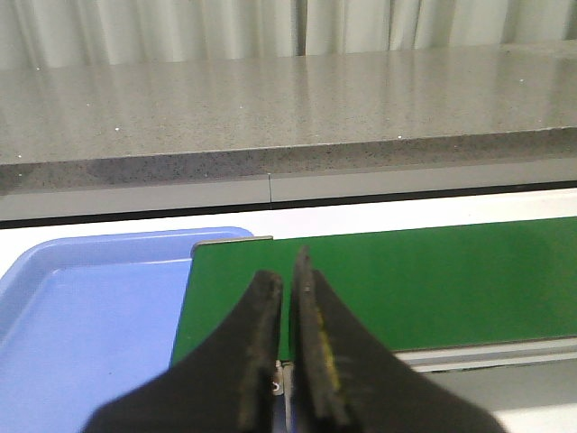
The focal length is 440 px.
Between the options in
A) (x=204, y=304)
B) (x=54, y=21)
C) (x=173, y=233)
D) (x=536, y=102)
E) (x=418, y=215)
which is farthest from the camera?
(x=54, y=21)

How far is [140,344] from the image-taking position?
16.15 inches

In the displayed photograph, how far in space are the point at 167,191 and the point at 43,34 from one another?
0.718 meters

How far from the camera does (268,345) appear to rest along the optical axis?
78mm

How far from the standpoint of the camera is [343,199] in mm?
639

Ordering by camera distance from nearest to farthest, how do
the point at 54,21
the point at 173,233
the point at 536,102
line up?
1. the point at 173,233
2. the point at 536,102
3. the point at 54,21

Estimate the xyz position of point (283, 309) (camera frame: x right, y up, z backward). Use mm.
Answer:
(-4, -79, -310)

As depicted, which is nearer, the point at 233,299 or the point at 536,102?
the point at 233,299

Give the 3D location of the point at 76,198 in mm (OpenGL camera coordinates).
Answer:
(-289, -2, -603)

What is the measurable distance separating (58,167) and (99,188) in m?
0.055

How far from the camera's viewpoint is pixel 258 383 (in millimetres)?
66

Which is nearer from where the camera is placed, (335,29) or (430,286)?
(430,286)

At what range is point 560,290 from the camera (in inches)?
13.84

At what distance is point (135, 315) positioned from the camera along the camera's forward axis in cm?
44.4

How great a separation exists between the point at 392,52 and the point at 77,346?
95.1 cm

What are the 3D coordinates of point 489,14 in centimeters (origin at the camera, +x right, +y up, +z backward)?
(48.7, 44.2, -108.8)

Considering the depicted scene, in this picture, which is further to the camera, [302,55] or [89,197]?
[302,55]

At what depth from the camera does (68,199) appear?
0.604 meters

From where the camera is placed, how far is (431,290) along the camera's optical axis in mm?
359

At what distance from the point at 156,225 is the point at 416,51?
796mm

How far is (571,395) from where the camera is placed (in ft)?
1.152

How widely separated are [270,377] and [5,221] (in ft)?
2.163

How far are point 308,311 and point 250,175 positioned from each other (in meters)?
0.521
